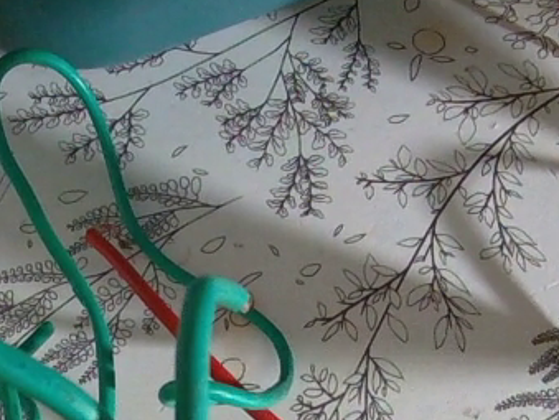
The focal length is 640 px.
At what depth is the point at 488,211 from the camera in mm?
168

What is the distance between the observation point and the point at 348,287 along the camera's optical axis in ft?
0.503

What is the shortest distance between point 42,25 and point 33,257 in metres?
0.052

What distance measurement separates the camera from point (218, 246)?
0.503ft

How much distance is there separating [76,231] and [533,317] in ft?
0.358

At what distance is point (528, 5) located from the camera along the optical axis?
0.201m

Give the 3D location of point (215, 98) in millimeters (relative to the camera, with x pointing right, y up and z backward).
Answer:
(-17, 29, -173)

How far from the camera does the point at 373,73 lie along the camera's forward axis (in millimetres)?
183

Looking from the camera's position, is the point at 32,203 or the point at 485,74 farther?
the point at 485,74

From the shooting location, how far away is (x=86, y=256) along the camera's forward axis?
14.7 cm

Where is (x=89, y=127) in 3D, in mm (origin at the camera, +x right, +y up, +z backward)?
(-49, 21, -163)

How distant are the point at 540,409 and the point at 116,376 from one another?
3.70 inches

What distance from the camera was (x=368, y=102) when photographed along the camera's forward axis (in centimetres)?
17.8

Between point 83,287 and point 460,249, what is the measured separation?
9.1 cm

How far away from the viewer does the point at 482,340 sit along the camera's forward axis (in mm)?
152

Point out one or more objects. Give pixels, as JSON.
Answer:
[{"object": "green cable", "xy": [193, 414]}]

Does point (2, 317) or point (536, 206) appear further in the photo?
point (536, 206)

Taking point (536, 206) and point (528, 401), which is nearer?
point (528, 401)
